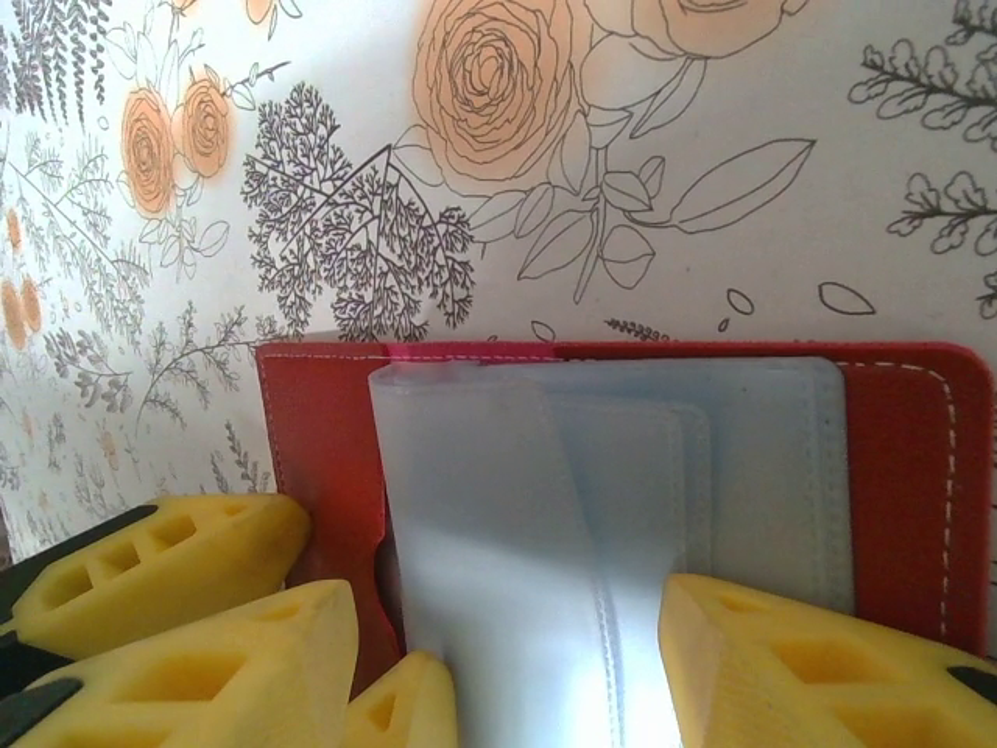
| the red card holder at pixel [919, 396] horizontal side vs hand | Right. |
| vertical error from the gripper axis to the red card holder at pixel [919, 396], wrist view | Up by 1.5 inches. |
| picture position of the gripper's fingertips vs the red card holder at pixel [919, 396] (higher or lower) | Lower. |
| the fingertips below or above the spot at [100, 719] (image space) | Above. |
